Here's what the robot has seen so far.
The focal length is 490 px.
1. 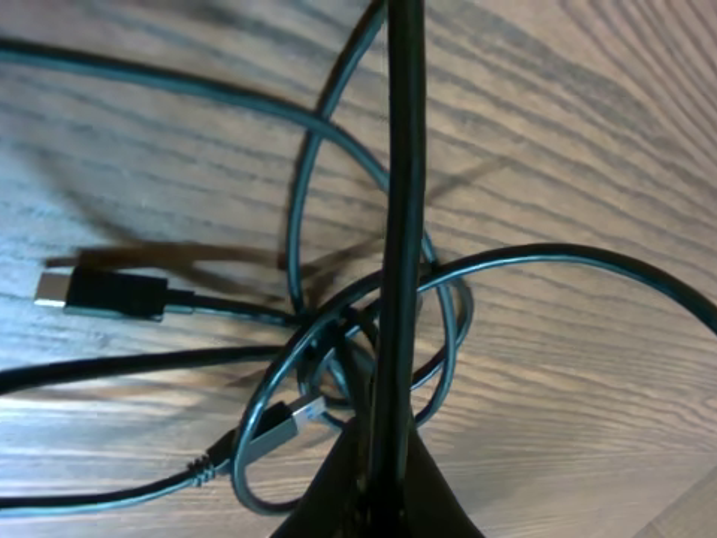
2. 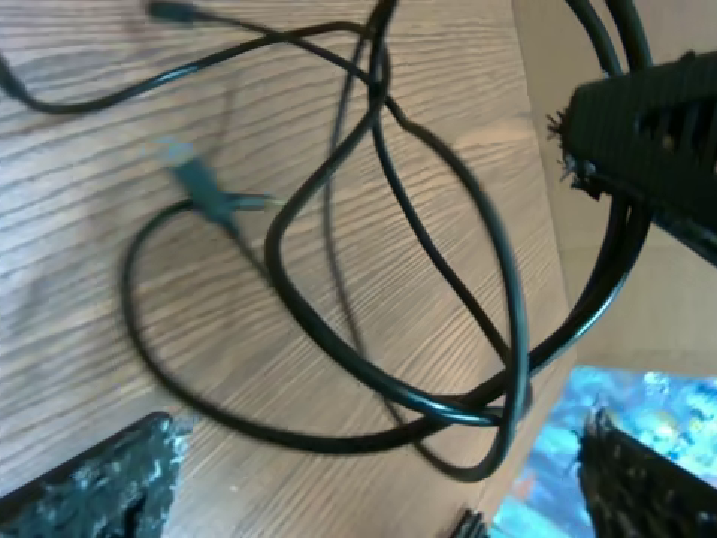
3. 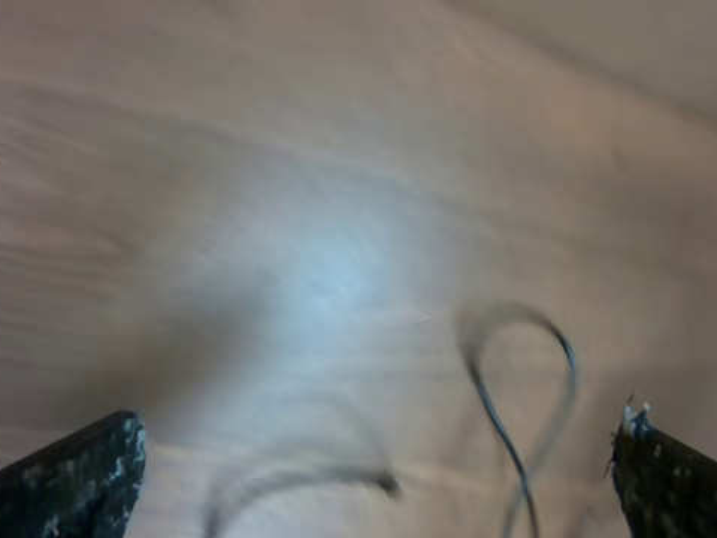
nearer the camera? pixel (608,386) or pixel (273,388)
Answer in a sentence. Pixel (273,388) is closer.
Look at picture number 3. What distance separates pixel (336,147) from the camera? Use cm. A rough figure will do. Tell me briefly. Somewhere near 37 centimeters.
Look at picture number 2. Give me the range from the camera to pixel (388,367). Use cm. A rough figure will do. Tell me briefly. About 43 centimeters.
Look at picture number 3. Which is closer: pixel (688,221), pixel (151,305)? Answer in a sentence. That's pixel (151,305).
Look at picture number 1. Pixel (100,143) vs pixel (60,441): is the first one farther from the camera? no
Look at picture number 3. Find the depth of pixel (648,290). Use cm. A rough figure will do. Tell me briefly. Depth: 45 centimeters.
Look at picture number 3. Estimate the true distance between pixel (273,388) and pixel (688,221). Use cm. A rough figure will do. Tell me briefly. Around 44 centimeters, point to point.
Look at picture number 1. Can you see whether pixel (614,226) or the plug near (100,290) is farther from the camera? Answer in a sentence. Pixel (614,226) is the more distant one.
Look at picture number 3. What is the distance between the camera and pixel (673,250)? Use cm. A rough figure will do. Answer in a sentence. I'd estimate 46 centimeters.
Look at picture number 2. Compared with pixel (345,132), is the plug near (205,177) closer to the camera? yes
